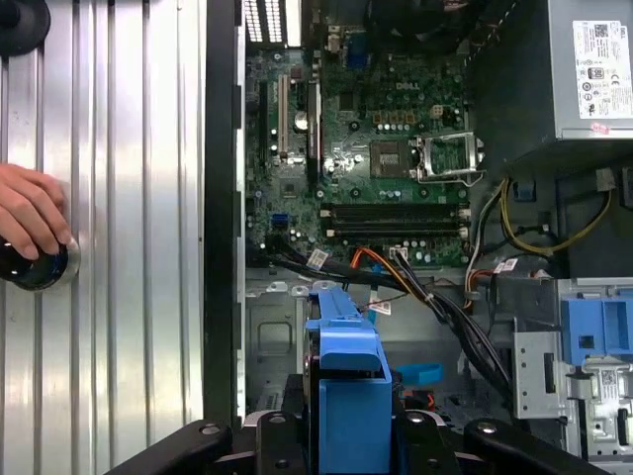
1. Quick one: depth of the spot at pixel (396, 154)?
43.1 cm
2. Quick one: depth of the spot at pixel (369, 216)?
42.0 cm
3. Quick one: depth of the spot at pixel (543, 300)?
29.7 cm
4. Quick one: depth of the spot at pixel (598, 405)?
27.7 cm
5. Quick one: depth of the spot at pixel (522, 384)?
27.9 cm
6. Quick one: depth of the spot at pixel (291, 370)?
42.3 cm
